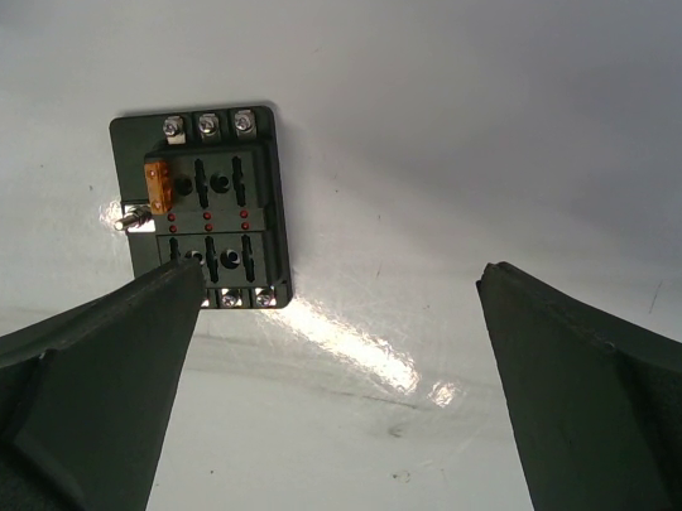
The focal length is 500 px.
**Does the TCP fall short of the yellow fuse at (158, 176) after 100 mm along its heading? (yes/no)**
No.

